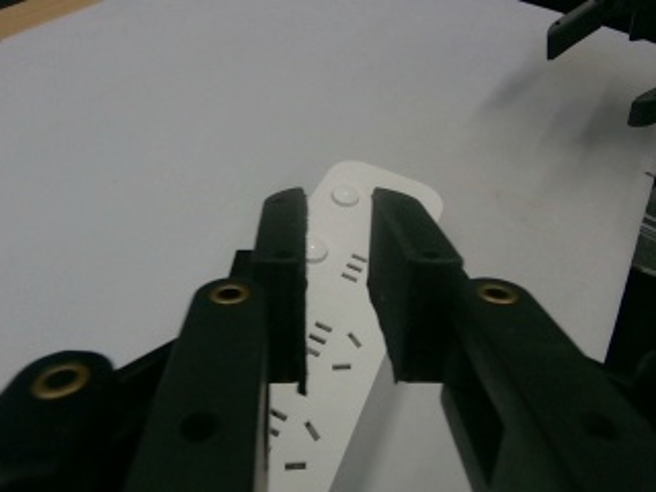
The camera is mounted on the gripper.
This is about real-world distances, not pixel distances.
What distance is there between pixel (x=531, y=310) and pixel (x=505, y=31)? 481 mm
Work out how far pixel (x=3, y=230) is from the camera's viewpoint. 249 mm
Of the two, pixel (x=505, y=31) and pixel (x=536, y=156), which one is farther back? pixel (x=505, y=31)
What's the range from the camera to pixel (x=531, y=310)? 72 mm
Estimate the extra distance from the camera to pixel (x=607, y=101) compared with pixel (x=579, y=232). 105 mm
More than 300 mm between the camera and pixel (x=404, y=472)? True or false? false
